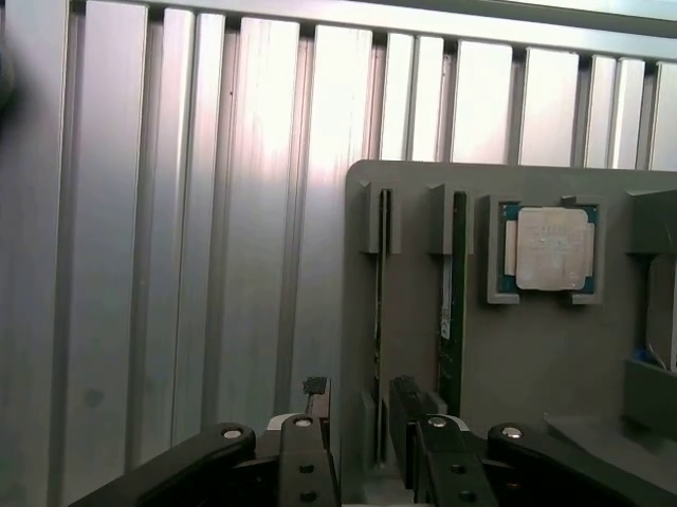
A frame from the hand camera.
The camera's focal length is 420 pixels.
Between the point at [328, 463] and the point at [387, 318], the one more in the foreground is the point at [328, 463].
Between the table at [211, 210] and the grey holder at [415, 318], the distance is 5 inches.
The estimated depth of the table at [211, 210] from the camera is 9 inches.
The grey holder at [415, 318] sits 9 inches from the camera.
The Euclidean distance from the point at [328, 463] to the point at [627, 354] measures 9 inches.
Seen from the camera, the point at [71, 395] lies at a depth of 9 inches.
Looking through the camera, the point at [627, 354] is about 9 inches away.
